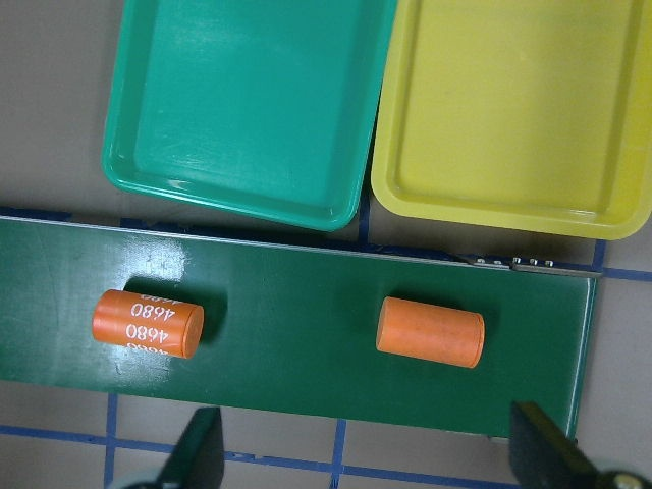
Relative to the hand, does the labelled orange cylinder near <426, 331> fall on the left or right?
right
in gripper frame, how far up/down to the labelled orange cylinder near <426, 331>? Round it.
0.04 m down
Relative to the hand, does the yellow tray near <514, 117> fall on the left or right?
right
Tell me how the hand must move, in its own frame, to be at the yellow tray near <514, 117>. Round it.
0.17 m right, 0.15 m up, 0.32 m forward
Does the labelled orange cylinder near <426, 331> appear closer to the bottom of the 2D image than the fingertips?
no
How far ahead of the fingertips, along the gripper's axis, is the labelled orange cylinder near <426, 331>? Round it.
about 0.23 m
